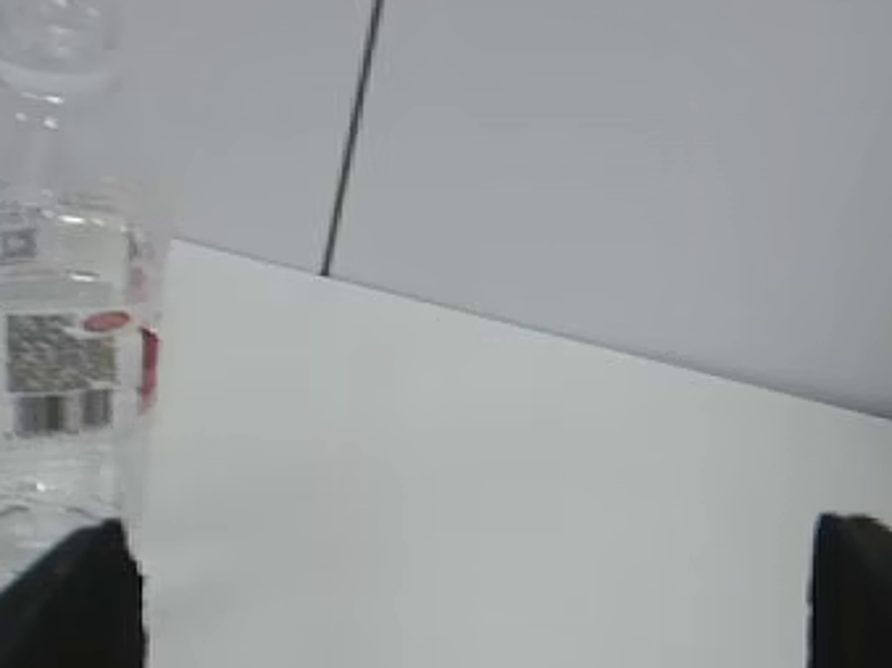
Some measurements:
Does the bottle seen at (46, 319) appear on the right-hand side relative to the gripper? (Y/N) N
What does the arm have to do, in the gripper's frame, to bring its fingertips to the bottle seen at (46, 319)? left: 4.3 inches, then down: 2.5 inches, then forward: 8.5 inches
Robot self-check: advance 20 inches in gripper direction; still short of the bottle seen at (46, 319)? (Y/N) N
